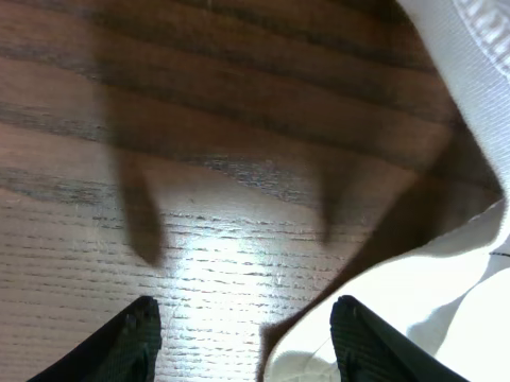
Looking through the wrist camera, the vertical separation between the gripper's forward line and the white garment at (493, 319) is 26 mm down.
The remaining forward travel before the fingers are even with the white garment at (493, 319) is 22 mm.
Relative to my fingers, the white garment at (493, 319) is on my right.
